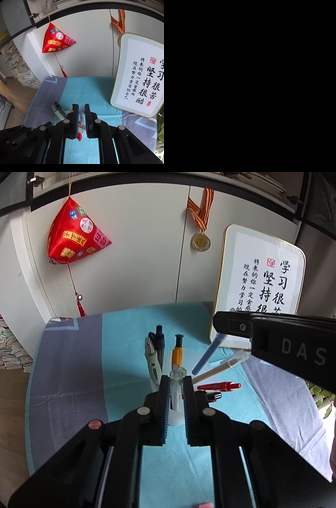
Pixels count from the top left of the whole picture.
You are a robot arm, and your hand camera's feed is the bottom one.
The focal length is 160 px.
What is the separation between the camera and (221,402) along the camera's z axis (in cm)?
23.6

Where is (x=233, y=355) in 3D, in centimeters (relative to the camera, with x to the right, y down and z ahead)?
(12.7, 3.0, 29.1)

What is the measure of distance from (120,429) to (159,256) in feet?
1.706

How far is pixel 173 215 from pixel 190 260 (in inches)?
7.02

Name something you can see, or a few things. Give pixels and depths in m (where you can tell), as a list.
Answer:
- clear-capped white pen [176, 379]
- red hanging ornament [75, 235]: 0.263 m
- medal [201, 242]: 0.444 m
- black pen [213, 396]: 0.131 m
- translucent pen cup [176, 415]
- tan pen [219, 370]: 0.150 m

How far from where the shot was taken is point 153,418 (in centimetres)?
7.8

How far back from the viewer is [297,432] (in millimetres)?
185

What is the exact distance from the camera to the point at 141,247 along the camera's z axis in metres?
0.439

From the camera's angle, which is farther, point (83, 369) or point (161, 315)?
point (161, 315)

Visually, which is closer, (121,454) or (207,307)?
(121,454)

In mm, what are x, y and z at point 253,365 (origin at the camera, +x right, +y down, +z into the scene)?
(170, 52, 281)

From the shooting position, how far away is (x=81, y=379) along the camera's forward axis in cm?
24.5

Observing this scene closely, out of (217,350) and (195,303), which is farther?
(195,303)

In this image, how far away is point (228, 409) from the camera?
8.95 inches

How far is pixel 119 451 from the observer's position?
0.050 meters

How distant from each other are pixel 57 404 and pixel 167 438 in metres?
0.193

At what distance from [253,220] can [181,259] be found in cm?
32.6

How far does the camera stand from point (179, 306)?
1.260 ft
